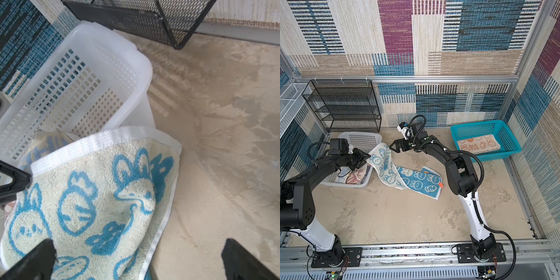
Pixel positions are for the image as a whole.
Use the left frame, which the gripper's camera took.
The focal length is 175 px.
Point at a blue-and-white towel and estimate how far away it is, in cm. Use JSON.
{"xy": [94, 203], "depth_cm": 16.6}
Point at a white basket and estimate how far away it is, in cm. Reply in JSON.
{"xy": [108, 48], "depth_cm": 24.4}
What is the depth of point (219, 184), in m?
0.195
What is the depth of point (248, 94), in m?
0.215
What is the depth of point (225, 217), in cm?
18.0
